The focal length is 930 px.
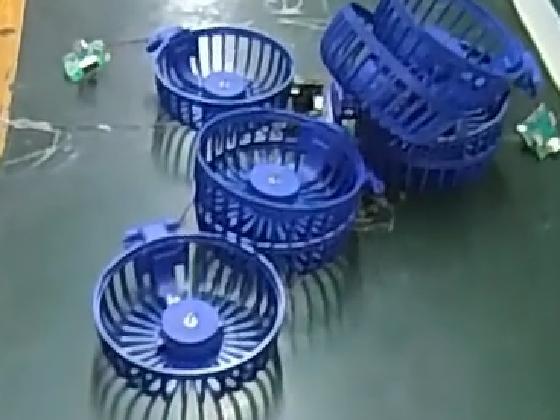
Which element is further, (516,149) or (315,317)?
(516,149)

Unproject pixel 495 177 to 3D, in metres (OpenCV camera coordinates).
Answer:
(0.135, -0.021, 0.578)

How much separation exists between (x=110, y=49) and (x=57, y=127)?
0.071 meters

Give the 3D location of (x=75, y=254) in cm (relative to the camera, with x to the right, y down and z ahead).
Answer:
(-11.2, 2.4, 50.7)

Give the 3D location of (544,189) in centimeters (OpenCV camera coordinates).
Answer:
(16.1, -1.3, 56.2)

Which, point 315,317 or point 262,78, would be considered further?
point 262,78

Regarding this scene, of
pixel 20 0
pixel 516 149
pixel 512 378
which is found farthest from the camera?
pixel 20 0

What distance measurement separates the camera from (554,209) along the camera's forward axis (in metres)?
0.545

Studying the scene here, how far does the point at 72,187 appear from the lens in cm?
54.9

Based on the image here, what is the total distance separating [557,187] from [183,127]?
0.765 ft

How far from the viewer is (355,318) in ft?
1.559

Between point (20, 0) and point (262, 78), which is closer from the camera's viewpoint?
point (262, 78)

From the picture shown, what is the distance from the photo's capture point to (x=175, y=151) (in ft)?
1.904

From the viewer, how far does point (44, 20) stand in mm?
668

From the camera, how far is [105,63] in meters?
0.609

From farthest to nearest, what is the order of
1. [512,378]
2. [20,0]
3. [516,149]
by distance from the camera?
[20,0]
[516,149]
[512,378]

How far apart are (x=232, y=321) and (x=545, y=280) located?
0.173m

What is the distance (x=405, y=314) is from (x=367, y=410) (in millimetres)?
61

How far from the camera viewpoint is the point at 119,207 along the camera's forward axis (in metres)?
0.541

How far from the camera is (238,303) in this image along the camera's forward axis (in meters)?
0.474

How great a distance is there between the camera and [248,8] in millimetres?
703

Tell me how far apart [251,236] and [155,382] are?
0.293ft

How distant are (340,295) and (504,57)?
0.162 meters
